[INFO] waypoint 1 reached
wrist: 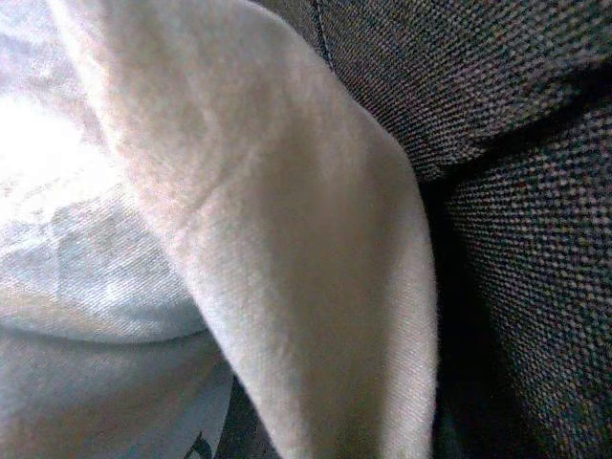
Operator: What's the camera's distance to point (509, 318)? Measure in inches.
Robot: 2.4 inches.
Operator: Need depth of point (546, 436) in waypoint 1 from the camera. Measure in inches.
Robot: 2.3 inches.
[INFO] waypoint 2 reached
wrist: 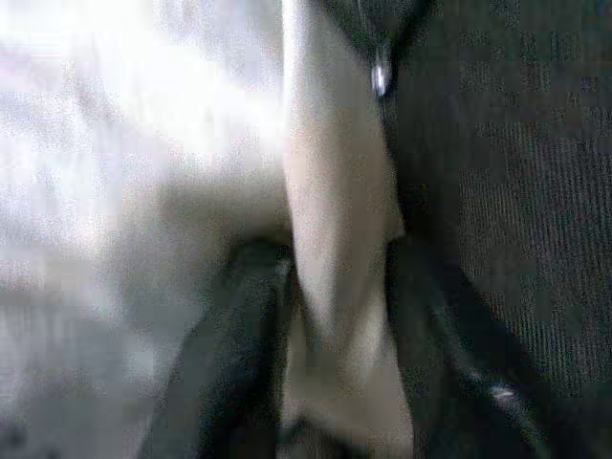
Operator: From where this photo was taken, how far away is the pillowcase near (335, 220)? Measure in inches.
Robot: 2.9 inches.
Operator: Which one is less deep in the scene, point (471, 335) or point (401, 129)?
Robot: Point (471, 335).
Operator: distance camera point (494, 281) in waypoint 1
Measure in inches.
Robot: 2.4 inches.
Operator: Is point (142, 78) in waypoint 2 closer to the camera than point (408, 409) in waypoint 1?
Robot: No.
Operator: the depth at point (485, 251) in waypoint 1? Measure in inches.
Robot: 2.4 inches.
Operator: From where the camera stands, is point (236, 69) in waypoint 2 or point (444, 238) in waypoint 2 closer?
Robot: Point (236, 69) in waypoint 2.
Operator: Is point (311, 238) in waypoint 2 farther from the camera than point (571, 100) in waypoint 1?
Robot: Yes.
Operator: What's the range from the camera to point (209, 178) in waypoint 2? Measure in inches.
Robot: 3.0 inches.
